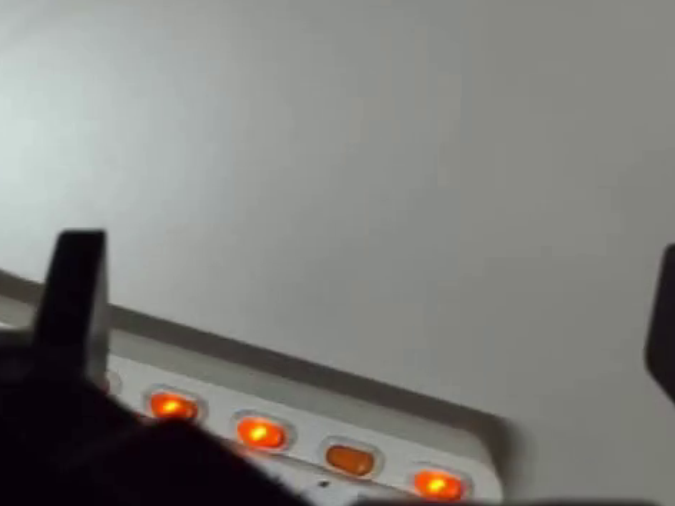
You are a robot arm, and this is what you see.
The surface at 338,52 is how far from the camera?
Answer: 0.473 m
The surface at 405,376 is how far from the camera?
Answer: 0.527 m
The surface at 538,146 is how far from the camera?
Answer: 0.491 m
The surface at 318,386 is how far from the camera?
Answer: 0.523 m
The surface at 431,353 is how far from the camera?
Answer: 0.523 m
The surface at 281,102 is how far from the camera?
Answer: 0.479 m
